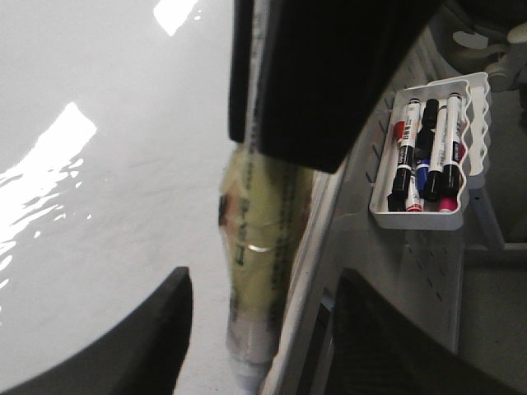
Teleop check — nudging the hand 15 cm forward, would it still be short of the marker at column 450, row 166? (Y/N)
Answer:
Y.
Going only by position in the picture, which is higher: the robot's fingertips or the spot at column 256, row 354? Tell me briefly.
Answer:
The robot's fingertips are higher in the picture.
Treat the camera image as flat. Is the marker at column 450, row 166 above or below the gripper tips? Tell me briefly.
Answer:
In the camera image, the marker at column 450, row 166 is above the gripper tips.
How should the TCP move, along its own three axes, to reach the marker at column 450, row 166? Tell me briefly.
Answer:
You'd move 18.9 cm right, 5.7 cm down and 28.4 cm forward.
